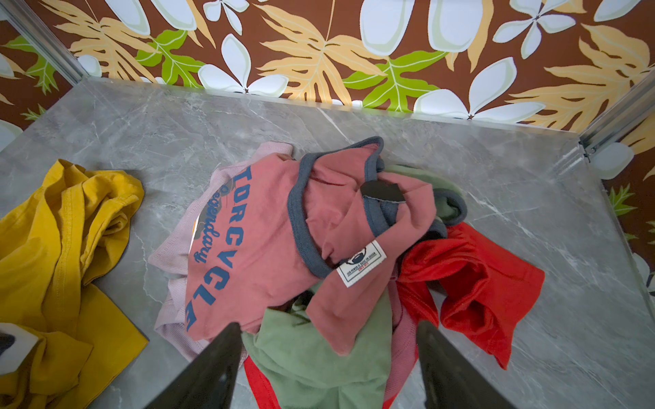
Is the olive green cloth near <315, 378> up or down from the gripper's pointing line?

Go down.

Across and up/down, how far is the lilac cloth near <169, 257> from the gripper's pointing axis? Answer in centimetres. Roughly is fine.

Shift 22 centimetres left and 13 centimetres down.

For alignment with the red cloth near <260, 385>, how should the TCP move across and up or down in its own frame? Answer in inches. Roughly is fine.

Move 3 inches left and 8 inches down.

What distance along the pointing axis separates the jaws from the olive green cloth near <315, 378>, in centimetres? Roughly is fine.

Still 5 centimetres.

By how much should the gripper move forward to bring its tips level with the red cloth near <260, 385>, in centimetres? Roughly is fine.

Roughly 8 centimetres ahead of the tips.

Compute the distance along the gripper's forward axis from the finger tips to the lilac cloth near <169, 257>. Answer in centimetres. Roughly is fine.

20 centimetres or so.

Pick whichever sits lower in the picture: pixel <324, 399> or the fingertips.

In the picture, pixel <324, 399> appears lower than the fingertips.

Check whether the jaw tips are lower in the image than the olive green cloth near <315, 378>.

No.

